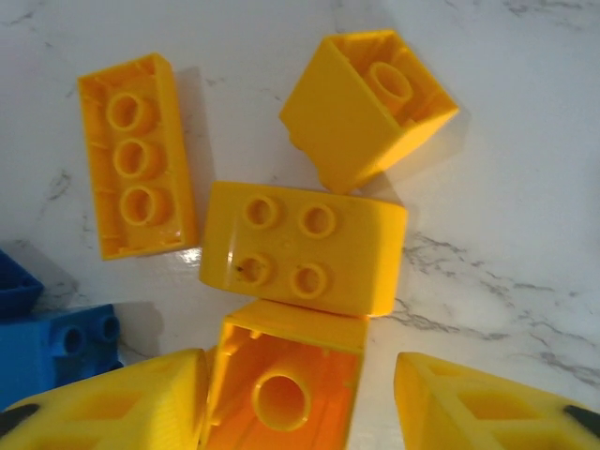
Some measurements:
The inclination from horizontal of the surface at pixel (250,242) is 8°.
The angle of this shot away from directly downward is 13°.
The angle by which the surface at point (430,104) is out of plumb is 78°.
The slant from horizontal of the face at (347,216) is 14°.
